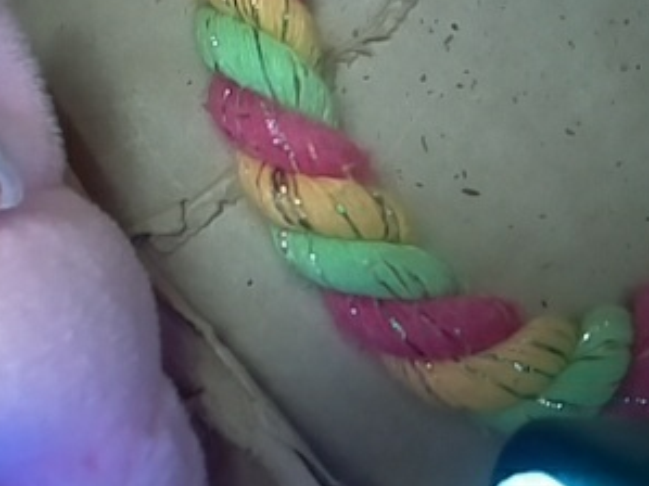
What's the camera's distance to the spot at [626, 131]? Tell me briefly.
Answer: In this image, the depth of the spot at [626, 131] is roughly 11.2 cm.
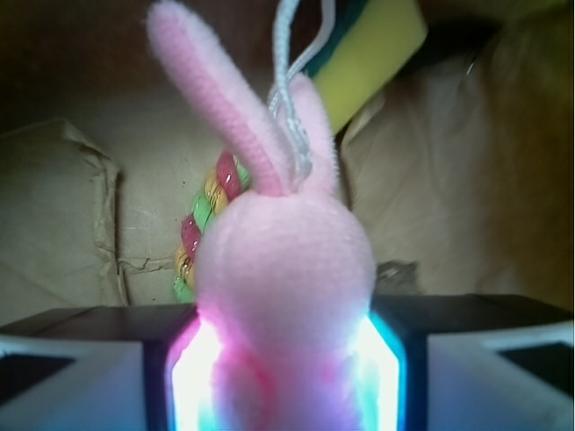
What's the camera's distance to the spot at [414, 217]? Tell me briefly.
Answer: In this image, the depth of the spot at [414, 217] is roughly 14.7 cm.
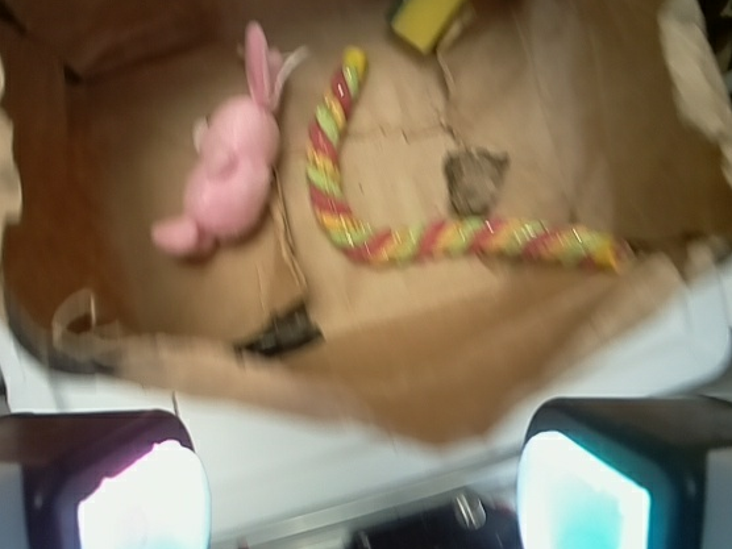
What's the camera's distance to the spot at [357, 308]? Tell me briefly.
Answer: In this image, the depth of the spot at [357, 308] is roughly 23.1 cm.
